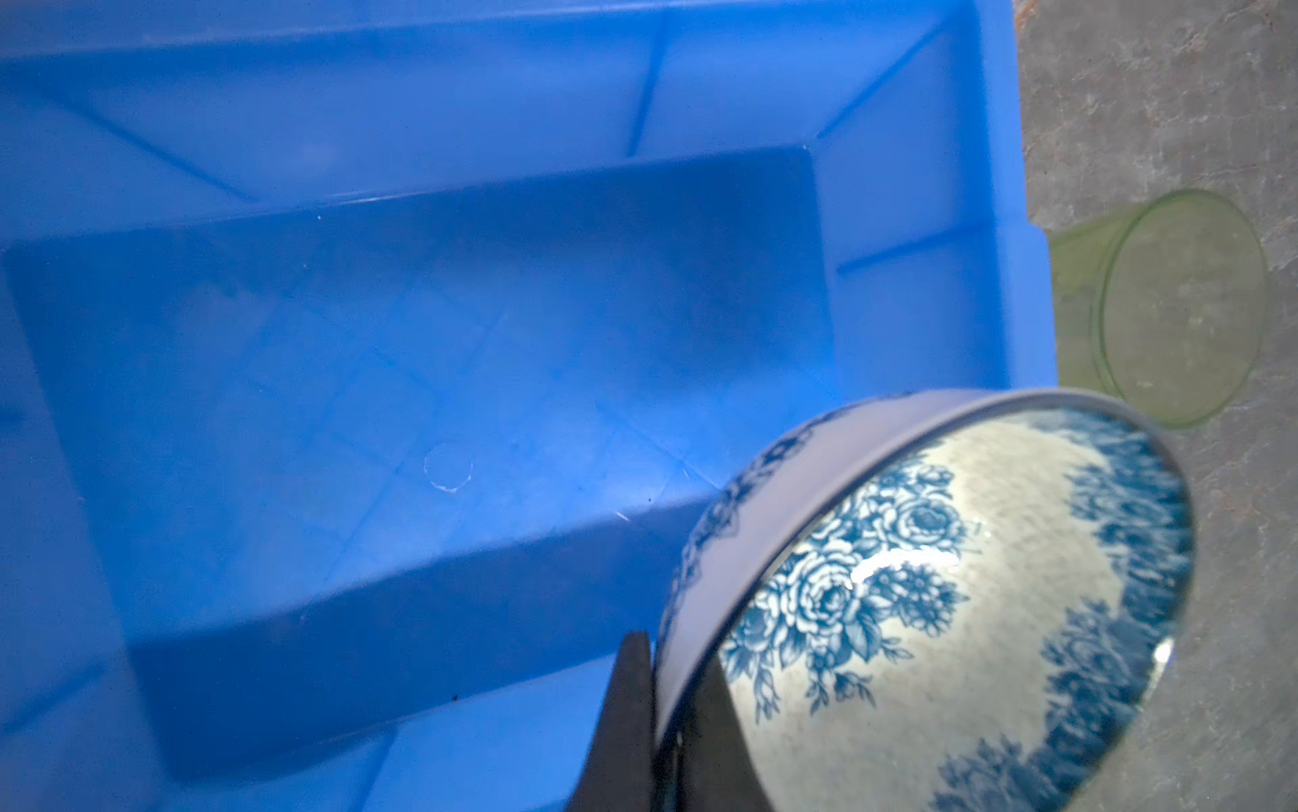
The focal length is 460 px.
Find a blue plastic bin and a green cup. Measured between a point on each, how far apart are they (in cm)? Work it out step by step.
Blue plastic bin: pixel (439, 275), depth ≈ 19.8 cm
Green cup: pixel (1156, 272), depth ≈ 16.6 cm
Difference in the image plane ≈ 27.6 cm
Depth difference = 19.8 - 16.6 = 3.2 cm
Distance = √(difference in the image plane² + depth difference²) = √(27.6² + 3.2²) = 27.8 cm
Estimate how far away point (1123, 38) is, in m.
0.262
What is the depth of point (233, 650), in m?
0.195
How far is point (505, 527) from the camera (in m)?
0.213
